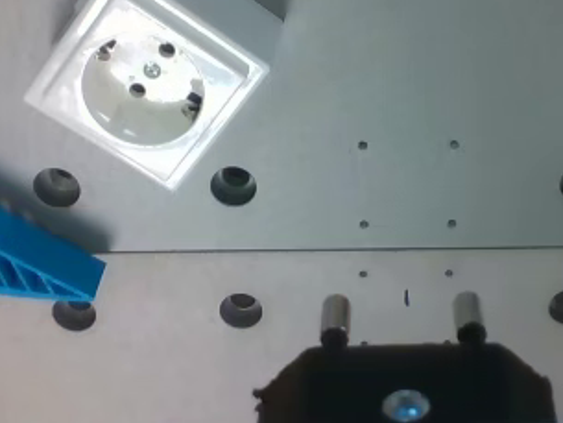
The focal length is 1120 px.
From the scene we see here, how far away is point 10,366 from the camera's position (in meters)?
0.50

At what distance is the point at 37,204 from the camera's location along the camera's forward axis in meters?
0.46

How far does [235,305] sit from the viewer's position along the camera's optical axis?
477 mm

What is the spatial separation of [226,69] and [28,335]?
0.17 meters

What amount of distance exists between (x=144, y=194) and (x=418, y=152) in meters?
0.11

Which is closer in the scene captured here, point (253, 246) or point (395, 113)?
point (395, 113)

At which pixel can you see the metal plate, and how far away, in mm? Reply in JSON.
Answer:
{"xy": [525, 72], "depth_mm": 418}

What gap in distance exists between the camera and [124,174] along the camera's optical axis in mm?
448

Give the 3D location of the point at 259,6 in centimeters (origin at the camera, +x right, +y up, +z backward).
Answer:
(-0.8, 7.3, -40.9)

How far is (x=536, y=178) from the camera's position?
439 millimetres

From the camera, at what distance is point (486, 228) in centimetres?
45.2

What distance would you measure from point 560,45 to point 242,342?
18.0 centimetres

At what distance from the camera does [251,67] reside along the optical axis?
0.37m

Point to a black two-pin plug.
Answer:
(405,392)

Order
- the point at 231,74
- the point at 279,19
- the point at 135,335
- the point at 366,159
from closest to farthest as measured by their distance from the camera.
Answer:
the point at 231,74, the point at 279,19, the point at 366,159, the point at 135,335

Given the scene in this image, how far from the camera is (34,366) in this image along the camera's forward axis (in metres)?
0.50

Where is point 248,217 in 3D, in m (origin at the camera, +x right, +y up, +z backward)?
(-0.013, -0.002, -0.455)

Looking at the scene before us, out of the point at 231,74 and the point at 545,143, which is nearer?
the point at 231,74

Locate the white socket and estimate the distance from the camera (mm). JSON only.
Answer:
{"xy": [155, 80], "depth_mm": 394}

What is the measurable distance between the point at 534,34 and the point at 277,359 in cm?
17.5
